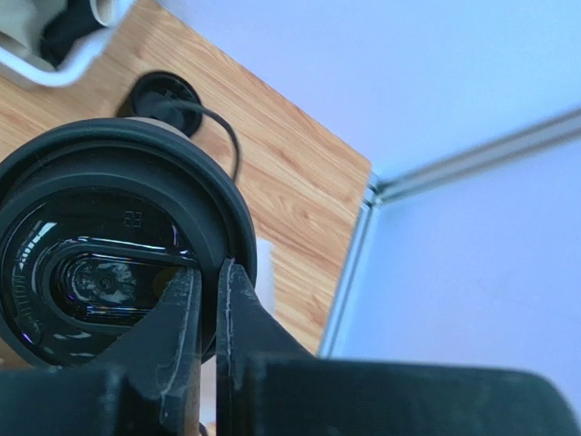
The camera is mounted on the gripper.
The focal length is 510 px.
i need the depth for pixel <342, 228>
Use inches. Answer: That's 30.6 inches.
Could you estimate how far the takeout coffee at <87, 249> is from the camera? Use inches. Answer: Roughly 5.3 inches.
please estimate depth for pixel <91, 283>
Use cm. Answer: Close to 14.1 centimeters.
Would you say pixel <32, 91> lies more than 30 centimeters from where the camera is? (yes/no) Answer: yes
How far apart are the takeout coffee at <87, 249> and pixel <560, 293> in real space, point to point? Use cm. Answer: Best guess: 54.5 centimeters.
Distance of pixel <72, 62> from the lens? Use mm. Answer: I'd estimate 476 millimeters.
